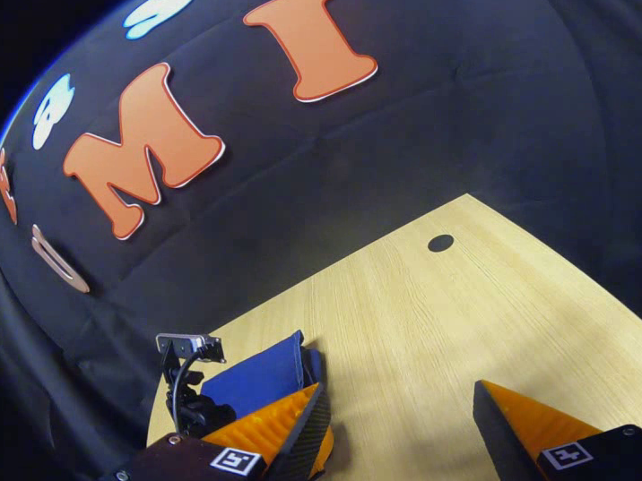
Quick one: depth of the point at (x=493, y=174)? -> 528 mm.
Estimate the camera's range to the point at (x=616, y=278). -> 463 mm.
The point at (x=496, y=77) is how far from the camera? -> 410 mm.
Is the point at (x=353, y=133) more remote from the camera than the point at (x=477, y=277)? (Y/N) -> Y.
